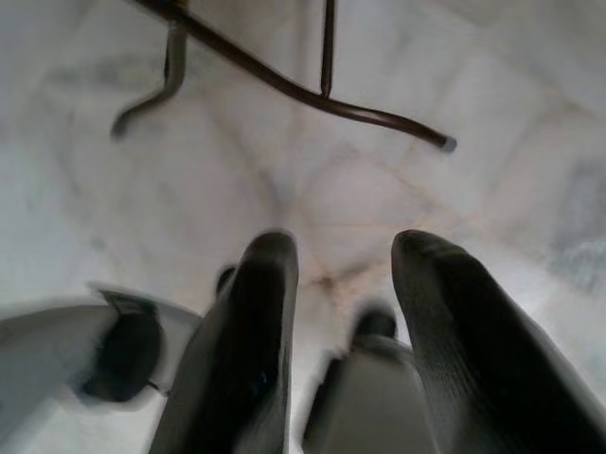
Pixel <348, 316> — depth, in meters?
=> Around 0.652 m.
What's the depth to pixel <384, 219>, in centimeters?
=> Around 66.0 cm.
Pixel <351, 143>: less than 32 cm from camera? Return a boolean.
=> False
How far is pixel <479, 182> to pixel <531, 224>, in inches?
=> Around 4.1 in.
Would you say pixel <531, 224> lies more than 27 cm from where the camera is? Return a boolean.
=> True
